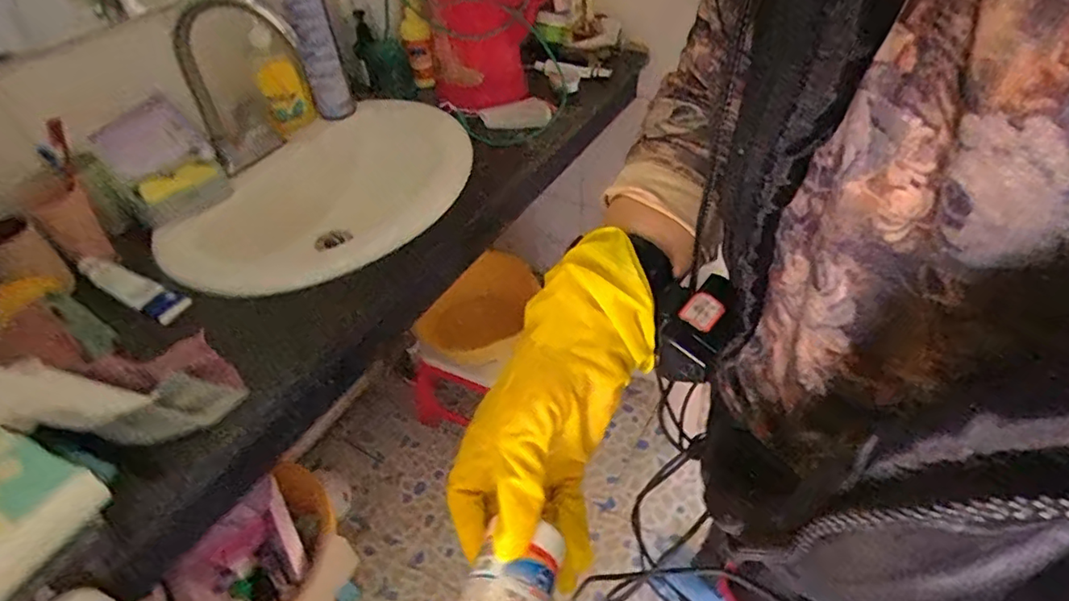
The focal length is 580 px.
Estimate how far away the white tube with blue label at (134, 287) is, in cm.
73.1
